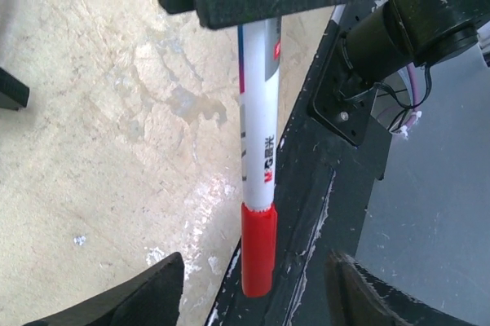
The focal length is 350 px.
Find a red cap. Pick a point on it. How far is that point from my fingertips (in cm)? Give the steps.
Where the fingertips would meet: at (259, 256), depth ≈ 14.8 cm
Red cap: at (259, 222), depth ≈ 11.0 cm
Forward = object depth - fingertip depth = 11.0 - 14.8 = -3.8 cm
Right of the fingertips ≈ 0.2 cm
Down from the fingertips ≈ -1.7 cm
Straight-line distance = √(forward² + right² + down²) = √((-3.8)² + 0.2² + (-1.7)²) = 4.2 cm
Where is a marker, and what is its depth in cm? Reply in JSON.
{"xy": [259, 33], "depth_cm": 7.6}
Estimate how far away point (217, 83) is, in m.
0.287
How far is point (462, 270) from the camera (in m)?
0.432
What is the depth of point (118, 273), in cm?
21.8
